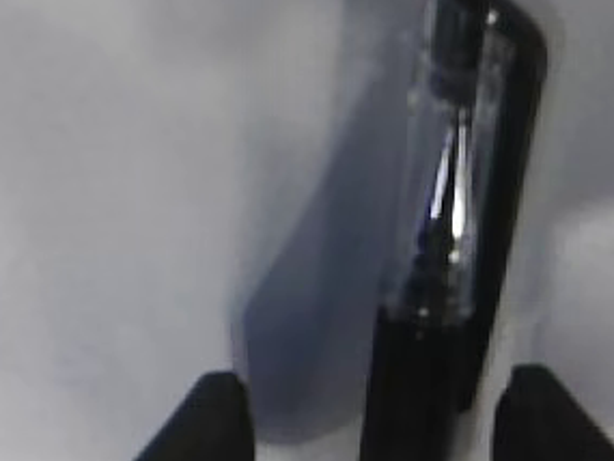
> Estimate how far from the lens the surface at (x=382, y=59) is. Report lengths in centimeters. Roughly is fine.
11 cm
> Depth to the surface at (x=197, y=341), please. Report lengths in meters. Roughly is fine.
0.13 m
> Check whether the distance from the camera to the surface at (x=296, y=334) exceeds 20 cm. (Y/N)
N
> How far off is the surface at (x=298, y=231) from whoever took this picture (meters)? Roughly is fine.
0.12 m
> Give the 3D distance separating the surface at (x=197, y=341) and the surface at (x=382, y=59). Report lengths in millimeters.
41 mm
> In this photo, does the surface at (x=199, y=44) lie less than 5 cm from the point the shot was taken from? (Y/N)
N
